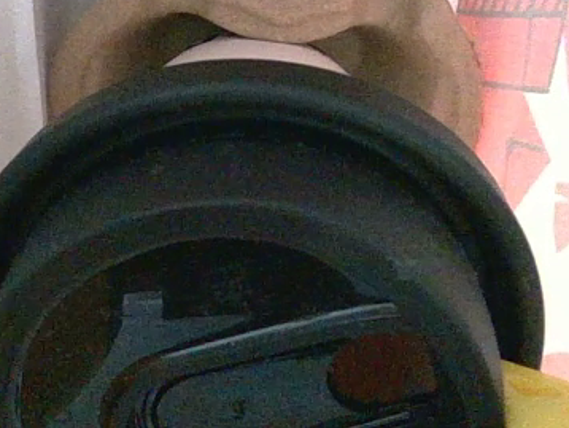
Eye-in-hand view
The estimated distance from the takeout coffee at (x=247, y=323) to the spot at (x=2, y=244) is 3.7 cm.
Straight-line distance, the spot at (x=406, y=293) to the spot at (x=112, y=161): 3.8 cm.
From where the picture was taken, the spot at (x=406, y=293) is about 7.0 cm away.
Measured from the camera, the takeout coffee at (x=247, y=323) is 7.4 cm away.
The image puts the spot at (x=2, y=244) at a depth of 8.3 cm.
